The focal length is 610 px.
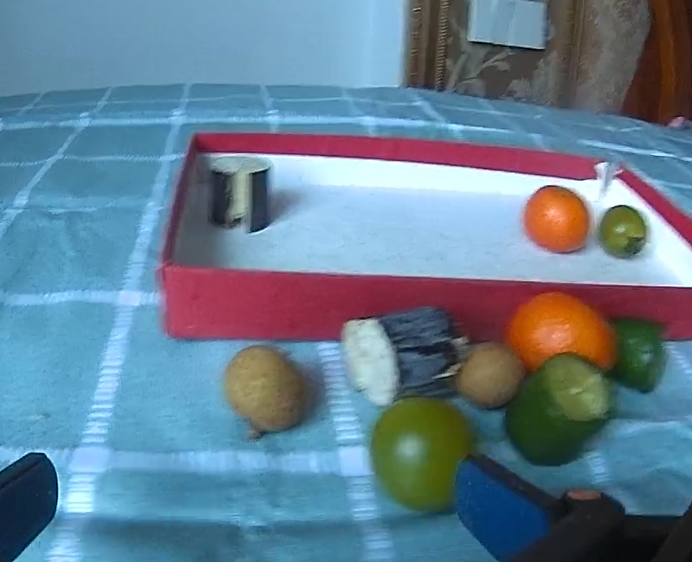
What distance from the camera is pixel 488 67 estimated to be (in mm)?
990

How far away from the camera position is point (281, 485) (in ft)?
0.593

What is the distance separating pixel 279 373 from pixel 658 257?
0.958 ft

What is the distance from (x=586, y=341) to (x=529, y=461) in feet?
0.160

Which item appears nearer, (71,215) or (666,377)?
(666,377)

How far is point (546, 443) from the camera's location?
7.55 inches

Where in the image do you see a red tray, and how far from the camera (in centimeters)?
(440, 296), 24.0 centimeters

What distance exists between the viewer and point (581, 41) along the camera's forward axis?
3.689 ft

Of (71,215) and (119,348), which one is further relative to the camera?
(71,215)

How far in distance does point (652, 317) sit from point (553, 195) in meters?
0.106

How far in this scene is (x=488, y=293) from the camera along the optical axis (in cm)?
24.1

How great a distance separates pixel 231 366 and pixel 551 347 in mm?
115

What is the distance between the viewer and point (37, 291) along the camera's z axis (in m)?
0.262

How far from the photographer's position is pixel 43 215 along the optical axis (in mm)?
329

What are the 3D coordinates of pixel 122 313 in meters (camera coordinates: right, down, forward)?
(-0.098, 0.014, 0.253)

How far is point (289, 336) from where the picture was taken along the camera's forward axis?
24.4 centimetres

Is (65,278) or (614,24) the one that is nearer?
(65,278)

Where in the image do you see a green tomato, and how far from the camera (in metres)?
(624, 231), 0.344 metres

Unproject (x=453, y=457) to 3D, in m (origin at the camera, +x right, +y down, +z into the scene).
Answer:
(0.032, 0.050, 0.167)
